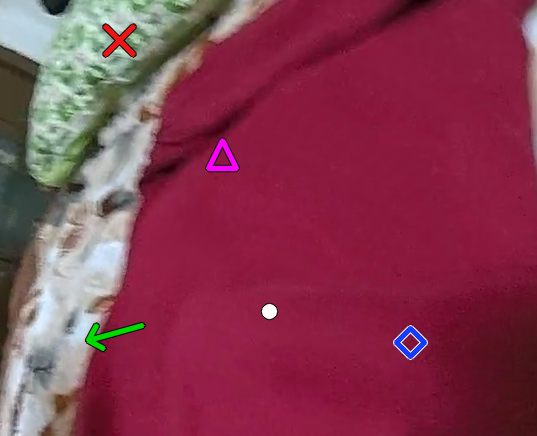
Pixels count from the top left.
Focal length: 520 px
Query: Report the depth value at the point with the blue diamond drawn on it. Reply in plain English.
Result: 149 millimetres from the camera.
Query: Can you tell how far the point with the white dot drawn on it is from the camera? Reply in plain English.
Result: Close to 213 millimetres.
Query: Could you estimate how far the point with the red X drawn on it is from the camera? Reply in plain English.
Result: Roughly 688 millimetres from the viewpoint.
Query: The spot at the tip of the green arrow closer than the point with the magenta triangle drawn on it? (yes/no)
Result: No
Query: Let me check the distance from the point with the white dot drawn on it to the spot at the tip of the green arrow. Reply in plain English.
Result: Looks like 305 millimetres.
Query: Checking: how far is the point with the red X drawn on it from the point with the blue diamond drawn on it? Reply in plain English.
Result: approx 668 millimetres
